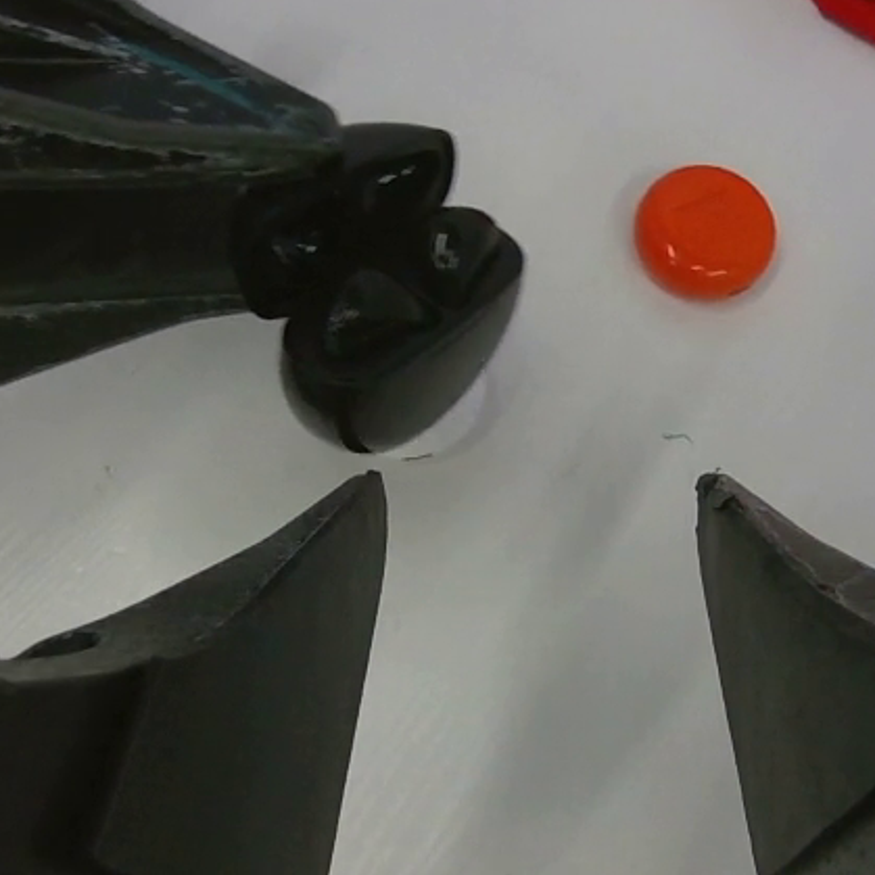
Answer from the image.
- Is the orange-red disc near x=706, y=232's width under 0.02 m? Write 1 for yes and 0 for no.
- 0
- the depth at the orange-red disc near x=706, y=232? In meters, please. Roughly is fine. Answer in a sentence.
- Along the camera's viewing axis, the orange-red disc near x=706, y=232 is 0.27 m out.
